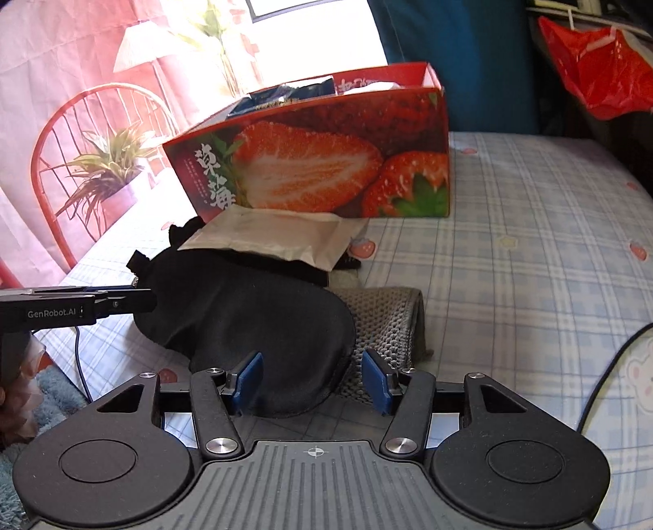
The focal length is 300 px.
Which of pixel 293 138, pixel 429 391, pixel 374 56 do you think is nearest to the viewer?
pixel 429 391

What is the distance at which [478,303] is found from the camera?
7.82 inches

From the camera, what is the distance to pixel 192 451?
0.055 meters

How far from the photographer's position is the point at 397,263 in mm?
250

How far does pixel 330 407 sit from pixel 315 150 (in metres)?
0.216

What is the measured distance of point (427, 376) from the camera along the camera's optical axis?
89 millimetres

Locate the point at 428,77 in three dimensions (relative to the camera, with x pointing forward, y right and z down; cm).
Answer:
(28.2, 14.0, -24.9)

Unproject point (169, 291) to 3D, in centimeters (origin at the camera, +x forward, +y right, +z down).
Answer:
(23.5, -11.8, 0.5)

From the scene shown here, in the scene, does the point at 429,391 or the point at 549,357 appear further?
the point at 549,357

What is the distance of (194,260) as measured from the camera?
24.6cm

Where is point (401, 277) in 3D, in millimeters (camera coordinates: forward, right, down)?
(238, 72, -6)

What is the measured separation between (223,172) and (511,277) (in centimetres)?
30.0

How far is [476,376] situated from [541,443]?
37mm

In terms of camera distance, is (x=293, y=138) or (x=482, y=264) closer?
(x=482, y=264)

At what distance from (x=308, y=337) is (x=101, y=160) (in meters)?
0.643

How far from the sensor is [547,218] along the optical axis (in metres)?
0.232

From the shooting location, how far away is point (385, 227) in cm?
28.8

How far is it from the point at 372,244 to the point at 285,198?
0.354ft

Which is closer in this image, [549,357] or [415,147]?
[549,357]

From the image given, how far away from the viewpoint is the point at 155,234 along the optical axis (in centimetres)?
43.0

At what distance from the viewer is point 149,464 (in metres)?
0.046

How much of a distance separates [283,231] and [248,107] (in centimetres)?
23.1

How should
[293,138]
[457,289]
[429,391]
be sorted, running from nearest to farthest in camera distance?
[429,391]
[457,289]
[293,138]
